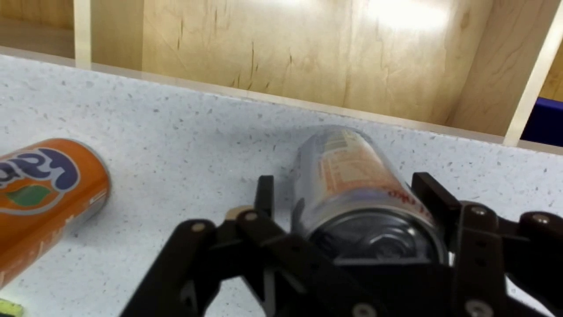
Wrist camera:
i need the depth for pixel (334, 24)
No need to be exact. Estimated at 13 in.
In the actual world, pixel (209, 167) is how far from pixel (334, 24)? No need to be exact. Around 8 in, point to point.
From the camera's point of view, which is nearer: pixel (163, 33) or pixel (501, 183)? Going with pixel (501, 183).
